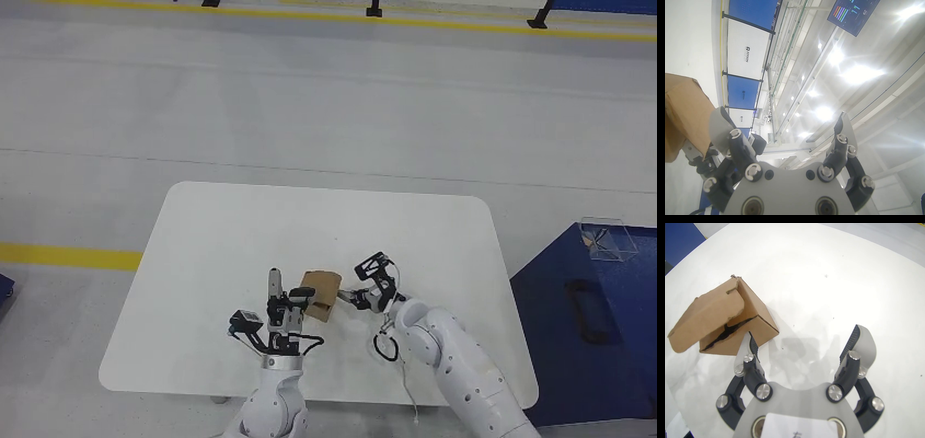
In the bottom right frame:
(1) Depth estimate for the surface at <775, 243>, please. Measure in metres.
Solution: Roughly 0.288 m.
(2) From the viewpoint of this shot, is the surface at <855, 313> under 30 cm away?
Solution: Yes.
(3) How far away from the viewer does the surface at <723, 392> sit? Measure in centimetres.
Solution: Roughly 15.8 cm.
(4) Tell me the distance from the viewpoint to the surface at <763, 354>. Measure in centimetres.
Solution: Roughly 17.5 cm.
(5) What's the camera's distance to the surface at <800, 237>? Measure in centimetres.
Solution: Roughly 28.7 cm.
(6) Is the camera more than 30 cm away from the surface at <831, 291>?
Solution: No.
